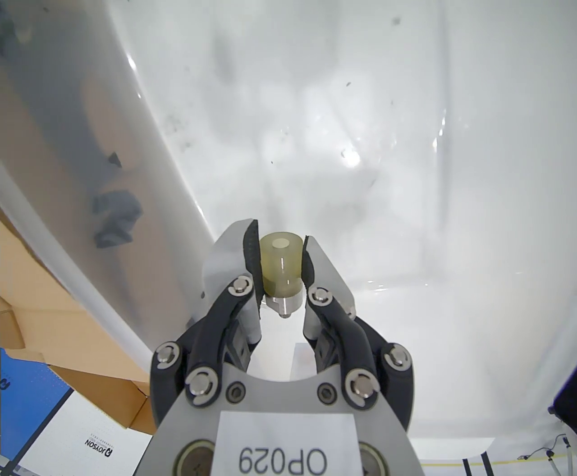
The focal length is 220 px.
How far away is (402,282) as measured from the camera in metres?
0.172

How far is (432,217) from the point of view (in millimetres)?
142

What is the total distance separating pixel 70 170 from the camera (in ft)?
0.318

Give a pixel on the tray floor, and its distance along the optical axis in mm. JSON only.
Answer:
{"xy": [361, 217], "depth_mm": 152}

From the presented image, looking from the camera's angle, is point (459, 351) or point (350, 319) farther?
point (459, 351)

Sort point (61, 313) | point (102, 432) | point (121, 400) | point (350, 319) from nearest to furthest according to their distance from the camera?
point (350, 319) → point (61, 313) → point (121, 400) → point (102, 432)

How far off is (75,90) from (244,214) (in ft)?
0.387

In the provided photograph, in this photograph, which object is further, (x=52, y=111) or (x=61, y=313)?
(x=61, y=313)

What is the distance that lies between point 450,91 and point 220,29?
0.423ft

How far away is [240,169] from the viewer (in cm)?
15.0

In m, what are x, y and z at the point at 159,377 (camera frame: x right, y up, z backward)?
(-0.038, -0.044, -0.066)

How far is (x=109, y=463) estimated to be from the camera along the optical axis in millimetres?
2085

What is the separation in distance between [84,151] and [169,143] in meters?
0.055

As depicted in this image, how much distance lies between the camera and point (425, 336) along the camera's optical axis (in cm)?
19.8

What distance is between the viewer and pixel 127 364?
21.5cm

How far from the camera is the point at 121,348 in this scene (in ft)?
0.375

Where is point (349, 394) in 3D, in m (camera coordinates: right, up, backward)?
(0.019, -0.042, -0.057)

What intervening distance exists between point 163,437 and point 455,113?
185 millimetres
